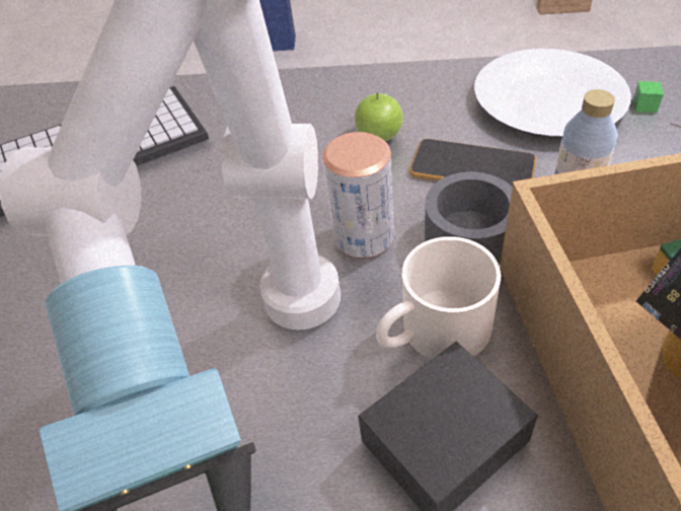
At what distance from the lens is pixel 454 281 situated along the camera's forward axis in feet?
1.991

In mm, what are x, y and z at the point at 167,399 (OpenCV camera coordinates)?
(-98, 83, 360)

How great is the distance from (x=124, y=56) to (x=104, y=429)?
8.09 inches

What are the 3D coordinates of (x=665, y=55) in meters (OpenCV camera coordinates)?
(0.476, -0.294, 0.874)

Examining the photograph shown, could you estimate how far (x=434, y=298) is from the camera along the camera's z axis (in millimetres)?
613

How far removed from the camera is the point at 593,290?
0.602 meters

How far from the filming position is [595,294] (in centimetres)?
59.9

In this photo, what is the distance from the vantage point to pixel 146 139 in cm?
81.1

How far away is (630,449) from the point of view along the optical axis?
1.327 feet

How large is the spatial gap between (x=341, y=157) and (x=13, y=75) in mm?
2085

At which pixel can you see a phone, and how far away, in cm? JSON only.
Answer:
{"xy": [470, 158], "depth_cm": 74.5}

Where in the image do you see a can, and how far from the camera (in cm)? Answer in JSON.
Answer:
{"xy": [360, 193], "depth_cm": 59.0}

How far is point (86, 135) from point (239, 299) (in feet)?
0.962

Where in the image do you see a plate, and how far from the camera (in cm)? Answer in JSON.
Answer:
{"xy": [545, 88], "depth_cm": 83.6}

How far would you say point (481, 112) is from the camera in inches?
32.24

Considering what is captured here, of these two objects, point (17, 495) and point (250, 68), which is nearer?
point (250, 68)

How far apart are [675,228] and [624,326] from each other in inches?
5.15

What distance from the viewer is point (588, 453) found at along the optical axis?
48.1cm

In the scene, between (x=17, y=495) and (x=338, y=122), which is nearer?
(x=17, y=495)
